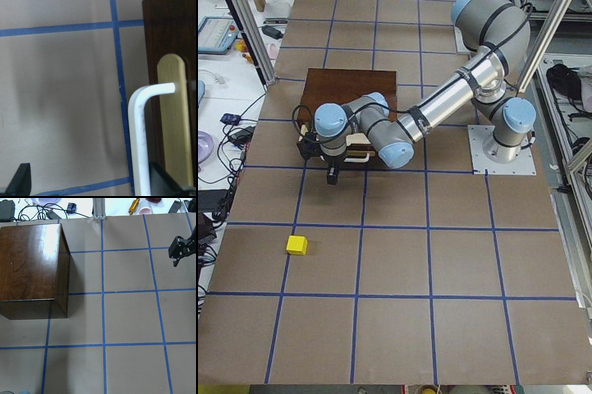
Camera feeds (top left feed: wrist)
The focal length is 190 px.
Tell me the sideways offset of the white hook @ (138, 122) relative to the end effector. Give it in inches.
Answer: right by 1.8 in
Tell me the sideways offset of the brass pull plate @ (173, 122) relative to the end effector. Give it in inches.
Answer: right by 3.1 in
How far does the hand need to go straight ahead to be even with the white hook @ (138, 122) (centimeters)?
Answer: 0.8 cm
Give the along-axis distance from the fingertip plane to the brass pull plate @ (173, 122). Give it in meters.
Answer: 0.017 m
